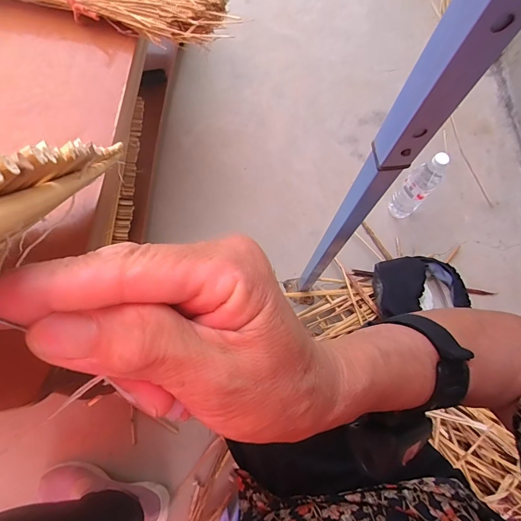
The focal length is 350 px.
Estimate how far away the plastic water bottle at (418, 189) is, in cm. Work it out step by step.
Endpoints: (446, 153), (391, 216)
Physical size ≈ 20.4 cm
Size in the image = √((446 − 391)² + (216 − 153)²) = 84 px
Depth = focal length × physical size ÷ size in the image = 350 × 20.4 ÷ 84 = 85.0 cm
